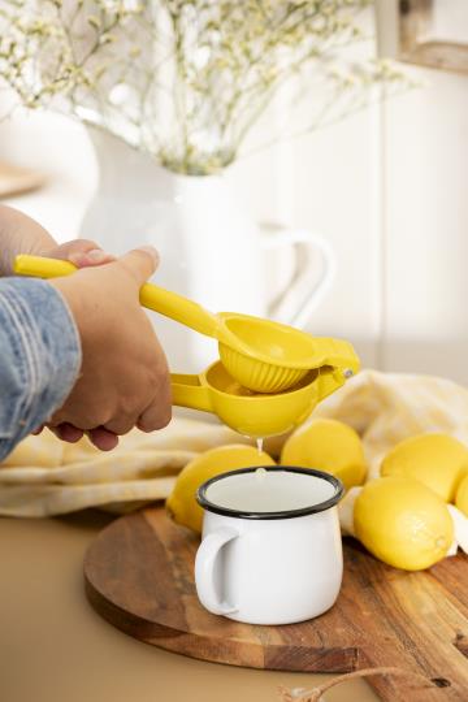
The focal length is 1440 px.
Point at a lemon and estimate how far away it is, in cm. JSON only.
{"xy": [203, 473], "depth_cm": 93.1}
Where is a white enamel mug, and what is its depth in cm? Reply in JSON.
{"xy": [269, 545], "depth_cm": 80.0}
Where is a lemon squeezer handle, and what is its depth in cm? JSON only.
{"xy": [146, 295], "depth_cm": 79.9}
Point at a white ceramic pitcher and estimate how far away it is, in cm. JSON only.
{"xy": [200, 245], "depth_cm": 115.4}
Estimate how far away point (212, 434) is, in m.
1.051
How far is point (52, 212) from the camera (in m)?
1.373
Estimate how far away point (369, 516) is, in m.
0.880
